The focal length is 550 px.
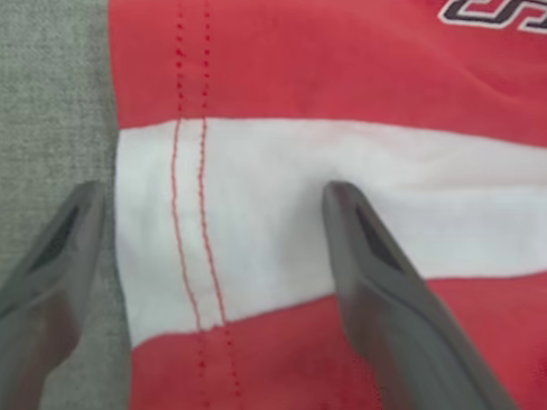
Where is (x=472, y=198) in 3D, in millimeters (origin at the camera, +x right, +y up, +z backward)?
(42, 2, -125)

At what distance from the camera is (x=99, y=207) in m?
0.096

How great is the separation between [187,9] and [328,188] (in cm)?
4.7

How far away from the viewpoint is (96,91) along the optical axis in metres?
0.104

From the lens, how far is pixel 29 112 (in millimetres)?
99

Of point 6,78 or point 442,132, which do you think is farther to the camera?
point 442,132

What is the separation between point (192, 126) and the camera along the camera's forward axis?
4.30 inches

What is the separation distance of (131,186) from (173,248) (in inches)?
0.56

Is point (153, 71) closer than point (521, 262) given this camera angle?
Yes

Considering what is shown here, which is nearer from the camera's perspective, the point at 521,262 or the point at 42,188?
the point at 42,188

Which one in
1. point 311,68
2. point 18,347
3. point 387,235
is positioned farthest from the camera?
point 311,68

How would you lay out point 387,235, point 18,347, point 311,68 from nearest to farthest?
point 18,347, point 387,235, point 311,68

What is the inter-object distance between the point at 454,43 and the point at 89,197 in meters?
0.091

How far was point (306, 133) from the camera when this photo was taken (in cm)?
11.7

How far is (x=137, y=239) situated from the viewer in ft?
0.333

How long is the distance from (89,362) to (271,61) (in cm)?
6.7

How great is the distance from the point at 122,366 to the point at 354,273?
0.146 feet

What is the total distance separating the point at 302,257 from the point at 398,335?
0.114ft

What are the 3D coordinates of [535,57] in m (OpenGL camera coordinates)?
(0.062, 0.036, -0.136)

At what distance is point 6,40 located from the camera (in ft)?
0.327

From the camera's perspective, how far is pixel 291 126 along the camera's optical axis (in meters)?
0.117

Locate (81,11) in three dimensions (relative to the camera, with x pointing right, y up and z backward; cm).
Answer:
(-4.0, 4.0, -10.7)

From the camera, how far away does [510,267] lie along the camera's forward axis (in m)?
0.128
